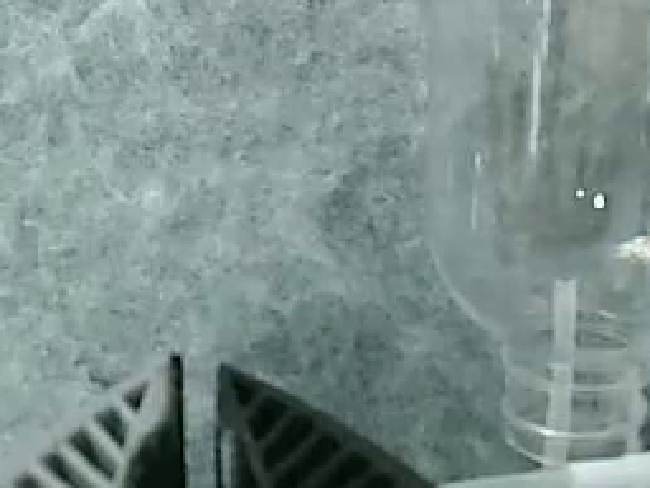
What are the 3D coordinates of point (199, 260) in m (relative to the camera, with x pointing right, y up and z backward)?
(-0.017, -0.002, -0.154)

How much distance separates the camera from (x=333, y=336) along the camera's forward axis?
0.151m

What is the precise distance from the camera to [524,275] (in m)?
0.151

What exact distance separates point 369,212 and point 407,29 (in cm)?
2.7

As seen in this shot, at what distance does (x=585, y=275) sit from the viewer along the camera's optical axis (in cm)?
15.0

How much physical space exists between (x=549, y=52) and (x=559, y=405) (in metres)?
0.049

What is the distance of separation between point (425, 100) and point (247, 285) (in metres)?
0.036

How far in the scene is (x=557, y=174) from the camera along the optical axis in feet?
0.506

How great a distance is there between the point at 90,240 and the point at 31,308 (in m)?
0.012

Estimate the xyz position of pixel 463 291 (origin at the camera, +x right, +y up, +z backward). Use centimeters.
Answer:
(1.8, -0.6, -15.1)

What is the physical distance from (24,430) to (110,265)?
24 millimetres

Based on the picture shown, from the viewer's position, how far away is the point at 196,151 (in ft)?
0.517

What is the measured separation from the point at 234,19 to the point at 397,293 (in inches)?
1.80

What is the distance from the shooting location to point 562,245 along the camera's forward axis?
0.498 feet

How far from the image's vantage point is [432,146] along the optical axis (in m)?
0.157

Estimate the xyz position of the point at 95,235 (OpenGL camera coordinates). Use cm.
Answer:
(-3.1, 0.1, -15.5)

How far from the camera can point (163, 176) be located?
0.157m

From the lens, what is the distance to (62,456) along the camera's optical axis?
110mm
